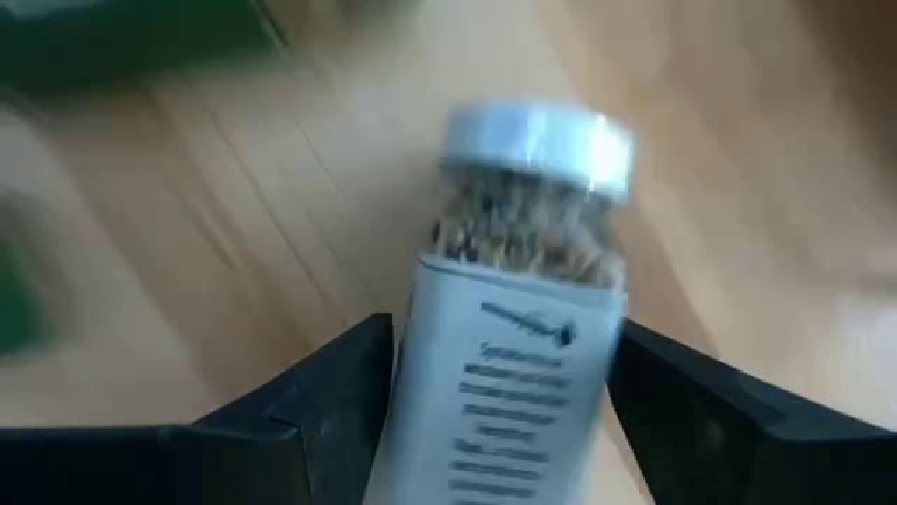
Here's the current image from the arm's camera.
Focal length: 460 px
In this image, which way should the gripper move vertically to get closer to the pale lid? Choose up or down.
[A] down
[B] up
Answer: [B]
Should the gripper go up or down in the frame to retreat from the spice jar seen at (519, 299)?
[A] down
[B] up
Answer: [A]
